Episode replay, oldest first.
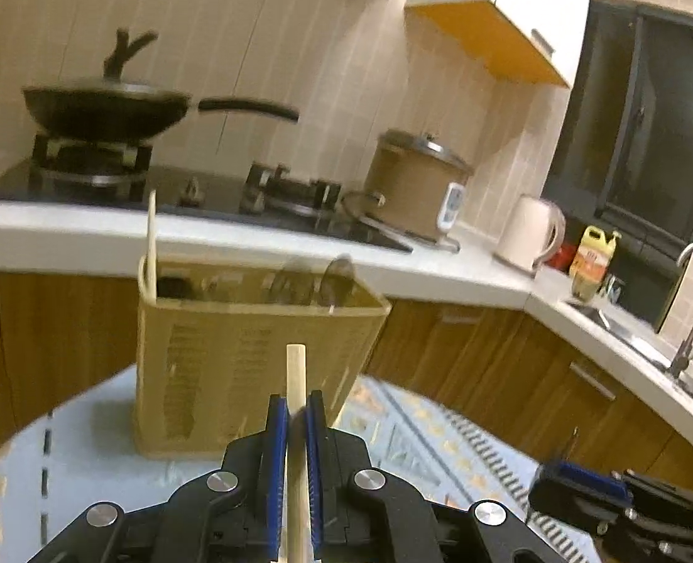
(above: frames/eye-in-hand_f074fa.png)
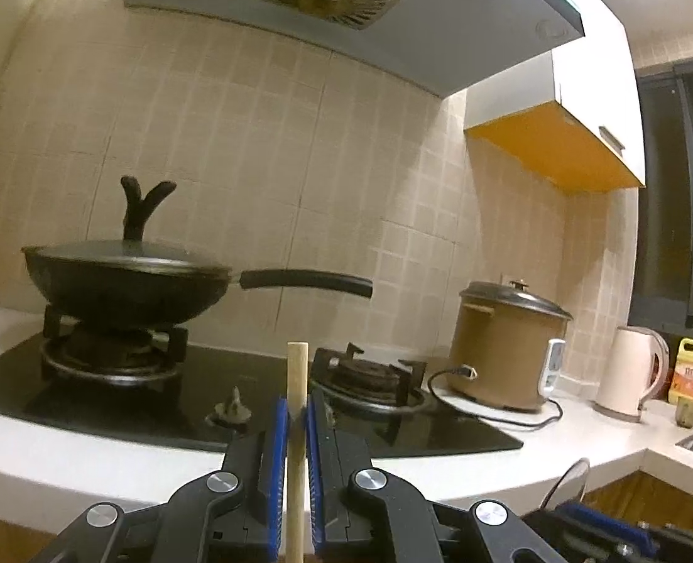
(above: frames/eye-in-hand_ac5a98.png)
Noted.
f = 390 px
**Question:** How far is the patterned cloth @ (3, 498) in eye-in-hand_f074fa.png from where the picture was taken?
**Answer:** Around 15.2 centimetres.

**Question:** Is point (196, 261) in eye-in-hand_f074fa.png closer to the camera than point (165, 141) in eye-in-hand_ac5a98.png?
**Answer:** Yes.

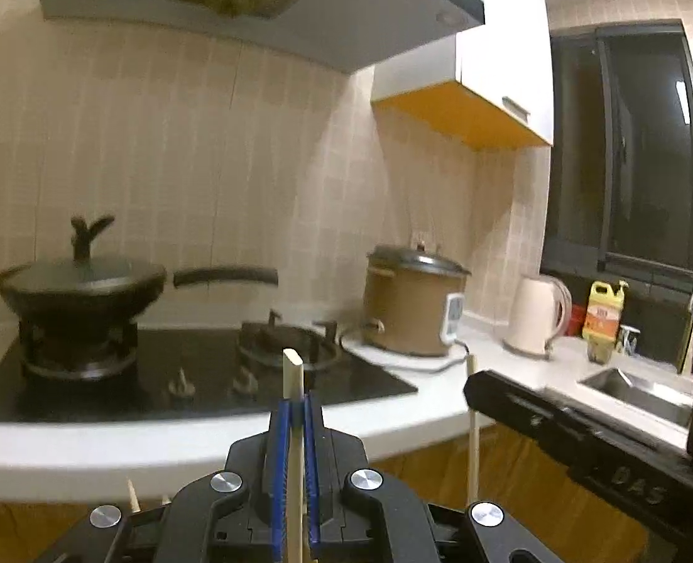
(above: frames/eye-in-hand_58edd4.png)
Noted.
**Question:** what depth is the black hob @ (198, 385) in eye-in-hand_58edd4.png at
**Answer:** Around 54.2 centimetres.

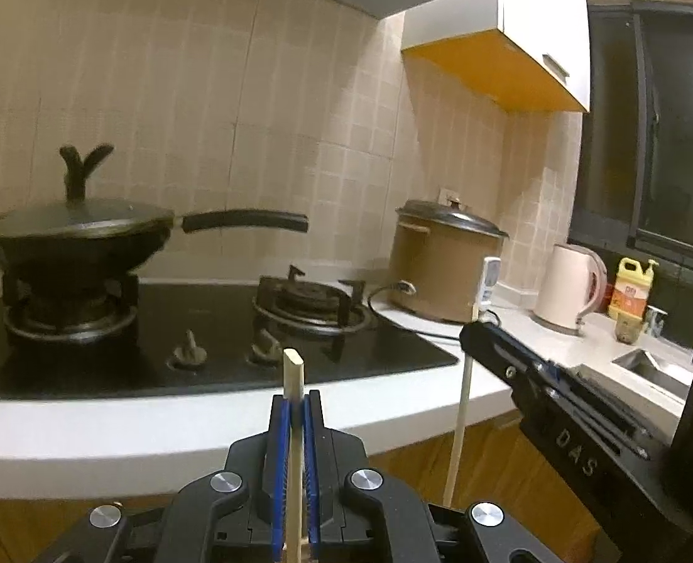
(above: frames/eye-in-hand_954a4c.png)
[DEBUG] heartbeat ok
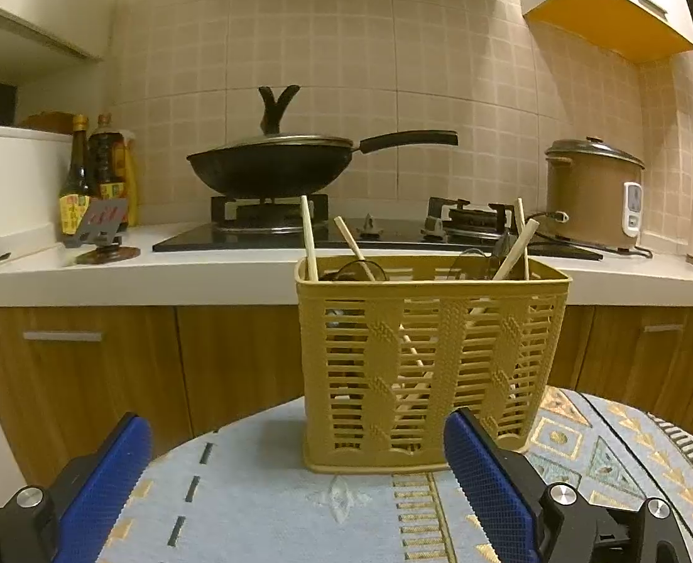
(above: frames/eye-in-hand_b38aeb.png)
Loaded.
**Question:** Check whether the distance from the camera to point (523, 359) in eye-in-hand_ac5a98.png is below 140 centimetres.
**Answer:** Yes.

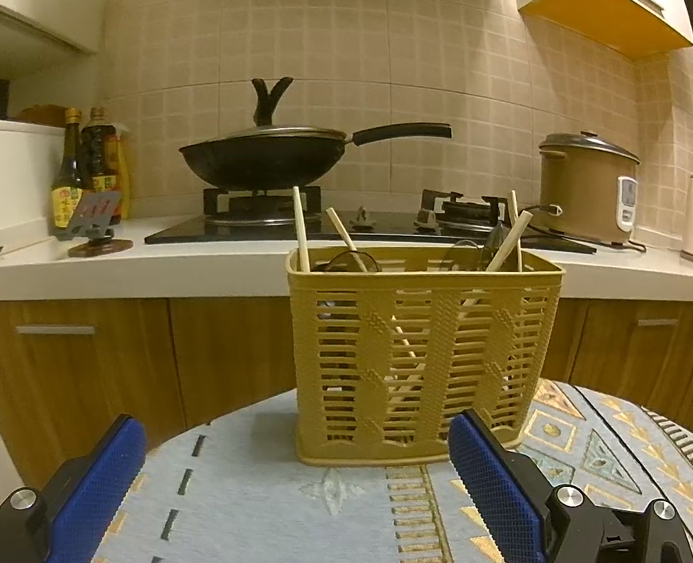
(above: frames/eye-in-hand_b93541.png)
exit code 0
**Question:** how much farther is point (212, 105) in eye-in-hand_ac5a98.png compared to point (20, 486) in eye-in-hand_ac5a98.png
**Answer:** Around 58.9 centimetres.

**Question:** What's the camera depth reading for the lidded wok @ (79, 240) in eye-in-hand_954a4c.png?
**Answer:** Around 35.2 centimetres.

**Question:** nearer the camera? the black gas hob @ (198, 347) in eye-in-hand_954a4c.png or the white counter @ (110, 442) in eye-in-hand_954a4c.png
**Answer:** The white counter.

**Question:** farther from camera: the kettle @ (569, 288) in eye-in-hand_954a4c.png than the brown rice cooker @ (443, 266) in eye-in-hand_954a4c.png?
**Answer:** Yes.

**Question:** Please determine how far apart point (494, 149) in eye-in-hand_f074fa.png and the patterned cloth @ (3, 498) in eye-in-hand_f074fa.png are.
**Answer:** Around 159.3 centimetres.

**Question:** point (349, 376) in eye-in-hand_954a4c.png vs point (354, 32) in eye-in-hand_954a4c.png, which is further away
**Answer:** Point (354, 32) in eye-in-hand_954a4c.png.

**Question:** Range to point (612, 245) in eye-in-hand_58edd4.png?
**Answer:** Around 123.8 centimetres.

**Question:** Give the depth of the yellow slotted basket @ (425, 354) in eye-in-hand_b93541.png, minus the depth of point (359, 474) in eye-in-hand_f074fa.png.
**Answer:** 15.7 centimetres.

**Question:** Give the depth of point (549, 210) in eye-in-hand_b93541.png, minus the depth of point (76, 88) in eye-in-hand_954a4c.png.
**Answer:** 23.9 centimetres.

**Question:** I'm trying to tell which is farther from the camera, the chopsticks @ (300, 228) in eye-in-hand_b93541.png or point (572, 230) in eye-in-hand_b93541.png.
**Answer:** Point (572, 230) in eye-in-hand_b93541.png.

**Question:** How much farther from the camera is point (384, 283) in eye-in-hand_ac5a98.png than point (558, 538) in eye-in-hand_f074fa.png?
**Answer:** 65.9 centimetres.

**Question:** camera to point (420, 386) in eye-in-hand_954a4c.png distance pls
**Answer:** Around 49.7 centimetres.

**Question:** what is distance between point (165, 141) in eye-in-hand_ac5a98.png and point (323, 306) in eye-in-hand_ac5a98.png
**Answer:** Around 51.4 centimetres.

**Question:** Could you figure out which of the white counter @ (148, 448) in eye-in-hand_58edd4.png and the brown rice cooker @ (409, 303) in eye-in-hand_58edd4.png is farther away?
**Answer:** The brown rice cooker.

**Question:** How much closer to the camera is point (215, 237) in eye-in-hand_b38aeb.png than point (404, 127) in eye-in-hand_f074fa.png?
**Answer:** 65.0 centimetres.

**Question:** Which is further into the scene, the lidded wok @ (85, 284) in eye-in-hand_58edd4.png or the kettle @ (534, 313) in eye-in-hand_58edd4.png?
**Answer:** The kettle.

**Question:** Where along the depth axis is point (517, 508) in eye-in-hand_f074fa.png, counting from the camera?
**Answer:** Around 32.4 centimetres.

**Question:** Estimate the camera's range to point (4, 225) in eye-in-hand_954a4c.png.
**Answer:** Around 32.2 centimetres.

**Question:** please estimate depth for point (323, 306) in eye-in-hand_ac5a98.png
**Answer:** Around 89.0 centimetres.

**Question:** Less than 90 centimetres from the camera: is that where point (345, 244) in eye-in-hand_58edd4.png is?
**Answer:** No.

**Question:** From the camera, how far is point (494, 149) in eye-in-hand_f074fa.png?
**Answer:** Around 135.8 centimetres.

